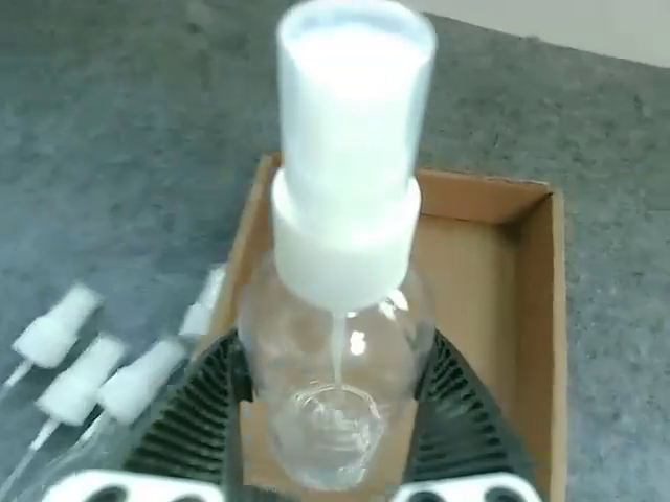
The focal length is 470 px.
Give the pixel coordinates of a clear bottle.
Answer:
(337, 345)

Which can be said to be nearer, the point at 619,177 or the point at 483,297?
the point at 483,297

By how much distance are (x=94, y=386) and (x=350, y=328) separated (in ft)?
0.615

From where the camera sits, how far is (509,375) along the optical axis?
0.237 m

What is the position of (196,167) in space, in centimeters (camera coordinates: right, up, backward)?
(-9.3, 5.2, -29.1)

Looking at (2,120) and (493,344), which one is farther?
(2,120)

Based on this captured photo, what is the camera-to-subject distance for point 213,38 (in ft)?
1.097

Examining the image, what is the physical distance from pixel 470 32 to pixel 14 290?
0.331 meters

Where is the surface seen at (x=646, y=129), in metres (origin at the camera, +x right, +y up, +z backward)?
(0.190, 0.078, -0.300)

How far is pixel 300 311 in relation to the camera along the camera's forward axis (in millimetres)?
91

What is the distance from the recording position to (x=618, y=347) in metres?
0.244

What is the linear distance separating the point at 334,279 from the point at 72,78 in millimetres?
328

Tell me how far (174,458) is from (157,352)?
0.165 meters

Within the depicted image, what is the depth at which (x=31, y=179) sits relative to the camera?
0.948 ft

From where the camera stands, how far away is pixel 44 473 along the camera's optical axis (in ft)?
0.732

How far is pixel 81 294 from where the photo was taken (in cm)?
24.2

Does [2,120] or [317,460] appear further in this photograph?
[2,120]

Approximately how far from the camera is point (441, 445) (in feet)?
0.288

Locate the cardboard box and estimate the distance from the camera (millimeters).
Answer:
[493,204], 254 millimeters
